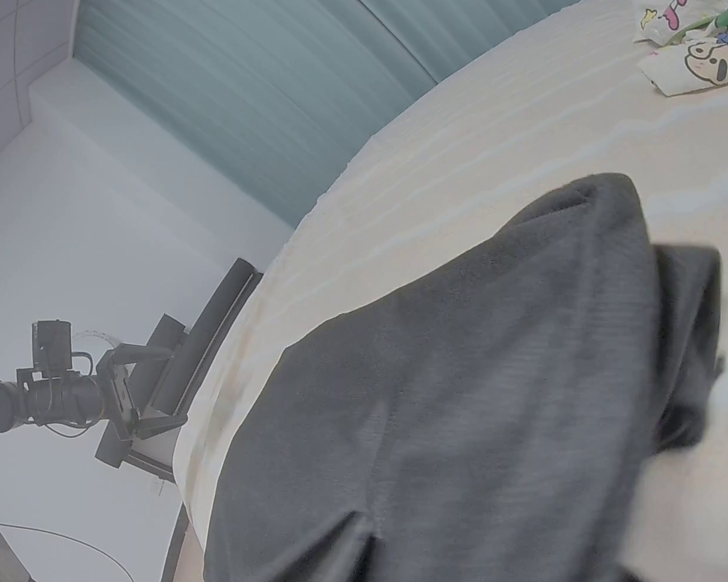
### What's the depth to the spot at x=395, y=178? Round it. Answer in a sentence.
From the viewpoint of this photo, the spot at x=395, y=178 is 43 centimeters away.

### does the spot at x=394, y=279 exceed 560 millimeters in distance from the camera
no

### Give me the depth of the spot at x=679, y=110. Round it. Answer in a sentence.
The spot at x=679, y=110 appears at a camera distance of 10 centimeters.

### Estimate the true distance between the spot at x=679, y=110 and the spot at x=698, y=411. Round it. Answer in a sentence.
In the real scene, the spot at x=679, y=110 and the spot at x=698, y=411 are separated by 17 centimeters, point to point.

